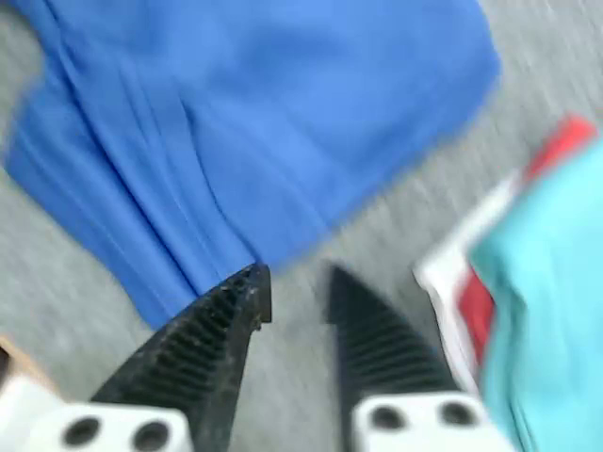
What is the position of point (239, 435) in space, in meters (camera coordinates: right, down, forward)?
(-0.029, 0.111, 0.221)

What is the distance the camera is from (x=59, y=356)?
0.602ft

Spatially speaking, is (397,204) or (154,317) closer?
(154,317)

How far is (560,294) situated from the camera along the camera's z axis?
7.90 inches

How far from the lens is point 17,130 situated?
0.165 metres

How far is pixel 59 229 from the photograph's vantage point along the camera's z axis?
0.176 metres

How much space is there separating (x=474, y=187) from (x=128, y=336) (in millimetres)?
203

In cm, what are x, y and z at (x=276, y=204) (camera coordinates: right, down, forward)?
(-1.0, -0.7, 20.9)

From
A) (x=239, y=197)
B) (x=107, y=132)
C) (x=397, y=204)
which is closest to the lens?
(x=107, y=132)

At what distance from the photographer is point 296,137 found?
0.206 meters

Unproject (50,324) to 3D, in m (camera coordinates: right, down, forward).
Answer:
(-0.103, 0.044, 0.180)

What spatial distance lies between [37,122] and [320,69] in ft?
0.406

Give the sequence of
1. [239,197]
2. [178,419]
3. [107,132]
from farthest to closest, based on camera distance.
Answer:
[239,197] > [107,132] > [178,419]

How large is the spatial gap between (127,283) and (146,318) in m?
0.019

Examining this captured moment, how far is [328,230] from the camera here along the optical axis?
22.1cm

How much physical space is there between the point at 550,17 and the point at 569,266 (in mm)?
152

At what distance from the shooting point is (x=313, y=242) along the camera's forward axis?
219 millimetres

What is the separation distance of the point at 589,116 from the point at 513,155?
6.9cm

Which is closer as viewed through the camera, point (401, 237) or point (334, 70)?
point (334, 70)

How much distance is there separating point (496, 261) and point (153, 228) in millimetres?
152

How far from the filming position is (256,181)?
203 mm

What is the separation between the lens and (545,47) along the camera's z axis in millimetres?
256

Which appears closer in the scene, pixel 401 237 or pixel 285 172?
pixel 285 172
